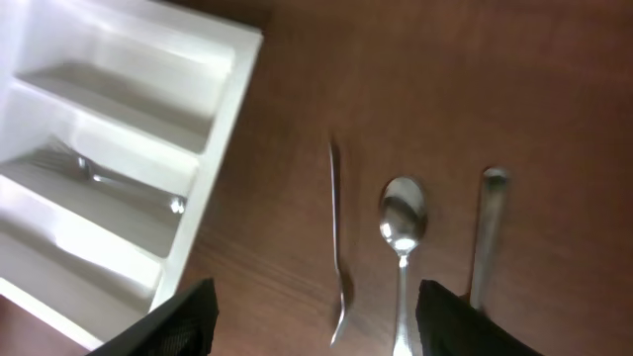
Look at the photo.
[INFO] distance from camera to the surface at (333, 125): 31.4 centimetres
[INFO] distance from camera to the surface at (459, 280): 28.5 centimetres
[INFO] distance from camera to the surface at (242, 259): 33.1 centimetres
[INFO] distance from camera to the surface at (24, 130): 36.0 centimetres
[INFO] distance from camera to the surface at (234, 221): 33.4 centimetres
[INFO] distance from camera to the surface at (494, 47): 28.4 centimetres
